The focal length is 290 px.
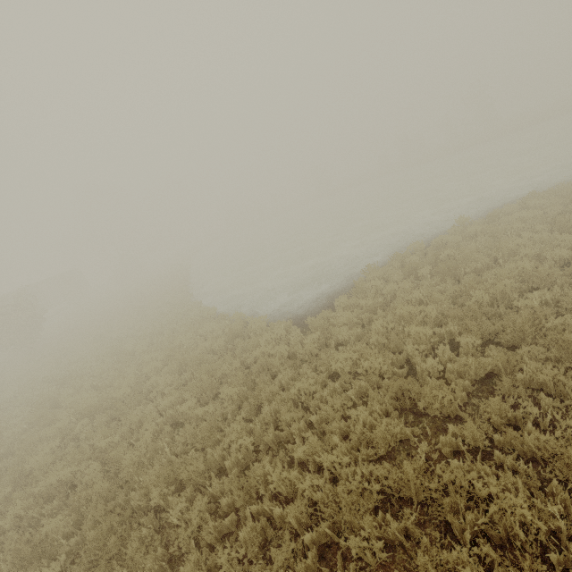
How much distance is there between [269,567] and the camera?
3832mm

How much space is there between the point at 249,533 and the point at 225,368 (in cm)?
485

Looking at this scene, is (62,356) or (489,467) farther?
(62,356)

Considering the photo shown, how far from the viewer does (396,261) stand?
36.2 feet

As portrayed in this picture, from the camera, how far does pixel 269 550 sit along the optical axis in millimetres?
4207

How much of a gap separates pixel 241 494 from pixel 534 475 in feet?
13.8

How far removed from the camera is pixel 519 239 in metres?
8.63

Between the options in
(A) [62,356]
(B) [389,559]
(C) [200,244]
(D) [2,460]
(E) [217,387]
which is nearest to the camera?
(B) [389,559]

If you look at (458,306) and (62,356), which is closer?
(458,306)

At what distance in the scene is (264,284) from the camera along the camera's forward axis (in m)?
17.9

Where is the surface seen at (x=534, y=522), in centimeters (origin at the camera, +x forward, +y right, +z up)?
(329, 286, -272)

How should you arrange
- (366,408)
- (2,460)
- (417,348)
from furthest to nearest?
(2,460) → (417,348) → (366,408)

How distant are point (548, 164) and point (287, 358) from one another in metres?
21.5

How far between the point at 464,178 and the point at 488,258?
20192 millimetres

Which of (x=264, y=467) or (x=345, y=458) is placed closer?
(x=345, y=458)

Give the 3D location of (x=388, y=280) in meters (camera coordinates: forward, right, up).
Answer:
(10.85, 3.88, 0.22)

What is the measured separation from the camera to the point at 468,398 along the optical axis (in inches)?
205

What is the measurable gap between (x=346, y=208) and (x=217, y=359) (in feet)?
98.3
